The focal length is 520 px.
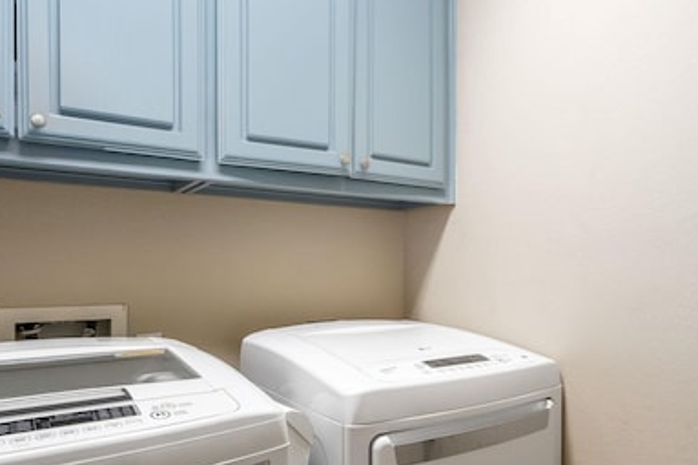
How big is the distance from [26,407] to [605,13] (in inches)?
53.8

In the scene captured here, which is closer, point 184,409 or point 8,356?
point 184,409

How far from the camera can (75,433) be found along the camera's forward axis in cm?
75

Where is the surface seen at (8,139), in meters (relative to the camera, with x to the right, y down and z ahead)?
(-0.63, -0.17, 1.08)

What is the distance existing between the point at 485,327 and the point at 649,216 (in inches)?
22.9

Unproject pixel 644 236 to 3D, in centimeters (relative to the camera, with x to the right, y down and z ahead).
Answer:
(65, 1, 106)

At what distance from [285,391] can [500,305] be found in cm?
65

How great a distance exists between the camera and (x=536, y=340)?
130 centimetres

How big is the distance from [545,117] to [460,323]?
66 centimetres

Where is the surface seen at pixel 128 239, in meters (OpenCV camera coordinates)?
(-0.57, 0.02, 1.45)

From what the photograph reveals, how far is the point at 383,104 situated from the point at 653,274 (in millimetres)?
840

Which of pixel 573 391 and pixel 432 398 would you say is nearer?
pixel 432 398

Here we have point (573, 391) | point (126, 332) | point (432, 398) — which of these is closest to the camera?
point (432, 398)

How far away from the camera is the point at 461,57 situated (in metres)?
1.59

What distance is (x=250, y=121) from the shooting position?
1.28 m

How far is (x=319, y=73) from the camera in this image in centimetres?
138

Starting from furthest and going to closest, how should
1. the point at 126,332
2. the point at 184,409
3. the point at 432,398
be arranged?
the point at 126,332 > the point at 432,398 > the point at 184,409

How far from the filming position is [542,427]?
1147mm

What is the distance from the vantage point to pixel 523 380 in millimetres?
1129

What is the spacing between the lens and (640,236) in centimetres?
107

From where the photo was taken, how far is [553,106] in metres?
1.28

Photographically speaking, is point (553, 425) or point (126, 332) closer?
point (553, 425)

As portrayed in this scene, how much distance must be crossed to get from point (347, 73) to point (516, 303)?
77 cm
